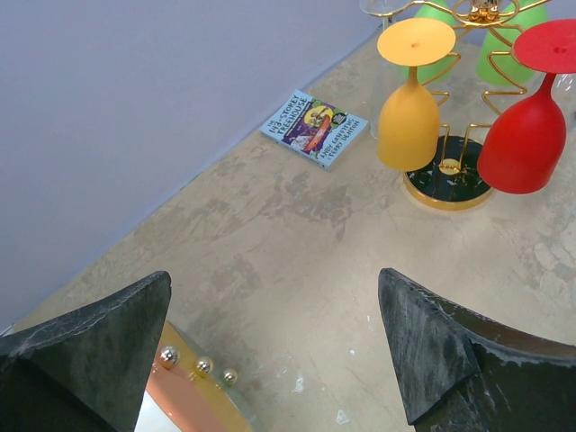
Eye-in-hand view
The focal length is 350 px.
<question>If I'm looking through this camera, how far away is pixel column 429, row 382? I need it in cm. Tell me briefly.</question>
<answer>From the viewpoint of this photo, pixel column 429, row 382 is 9.6 cm away.</answer>
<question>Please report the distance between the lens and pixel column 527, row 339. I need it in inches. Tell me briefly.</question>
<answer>Pixel column 527, row 339 sits 3.0 in from the camera.</answer>
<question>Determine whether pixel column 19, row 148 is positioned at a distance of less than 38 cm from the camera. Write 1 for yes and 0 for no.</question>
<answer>0</answer>
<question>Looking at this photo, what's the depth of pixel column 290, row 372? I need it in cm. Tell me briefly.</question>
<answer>The camera is separated from pixel column 290, row 372 by 50.1 cm.</answer>
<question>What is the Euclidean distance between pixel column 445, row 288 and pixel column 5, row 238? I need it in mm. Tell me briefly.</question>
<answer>The distance of pixel column 445, row 288 from pixel column 5, row 238 is about 702 mm.</answer>
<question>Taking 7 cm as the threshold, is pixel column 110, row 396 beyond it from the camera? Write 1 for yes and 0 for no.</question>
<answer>1</answer>
